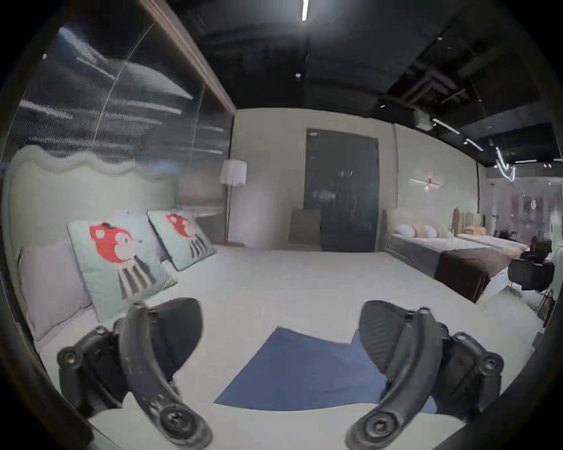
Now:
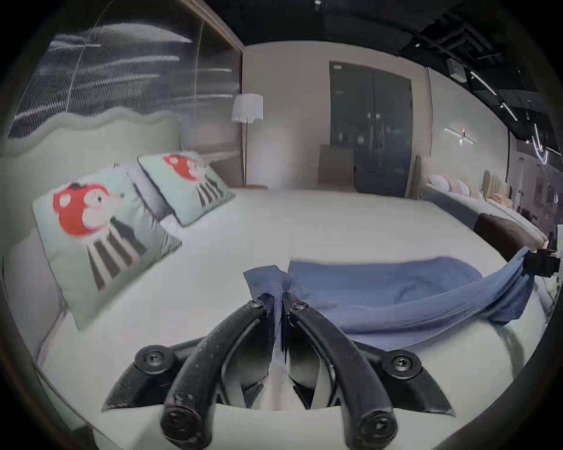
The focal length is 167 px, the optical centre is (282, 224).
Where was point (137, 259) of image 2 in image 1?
[150, 286]
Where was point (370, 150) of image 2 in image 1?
[339, 209]
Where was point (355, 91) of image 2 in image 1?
[327, 156]
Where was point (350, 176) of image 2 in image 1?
[317, 236]
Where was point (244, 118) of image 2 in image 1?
[229, 181]
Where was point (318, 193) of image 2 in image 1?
[283, 252]
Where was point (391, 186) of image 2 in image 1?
[360, 240]
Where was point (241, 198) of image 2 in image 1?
[222, 254]
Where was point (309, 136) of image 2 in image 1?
[285, 198]
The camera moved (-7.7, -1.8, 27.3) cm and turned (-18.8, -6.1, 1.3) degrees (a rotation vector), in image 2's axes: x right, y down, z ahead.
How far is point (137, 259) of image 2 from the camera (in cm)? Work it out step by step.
In image 1: (150, 286)
Lens distortion: too large to triangulate
Estimated depth ≈ 31.7 cm
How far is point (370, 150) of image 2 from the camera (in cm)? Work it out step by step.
In image 1: (339, 209)
Lens distortion: too large to triangulate
Estimated depth ≈ 222.3 cm
